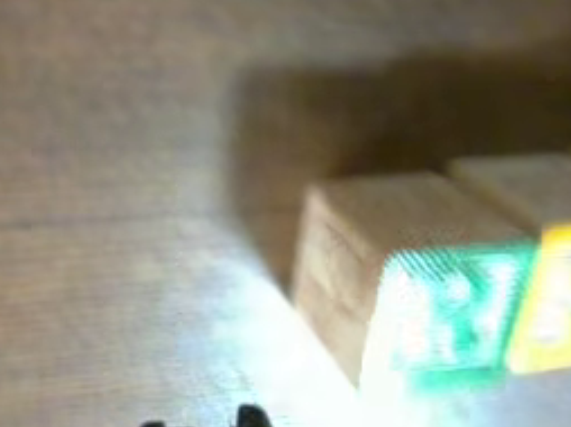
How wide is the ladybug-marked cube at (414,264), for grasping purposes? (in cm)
Around 4.1 cm

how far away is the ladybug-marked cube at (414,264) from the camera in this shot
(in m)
Around 0.119 m

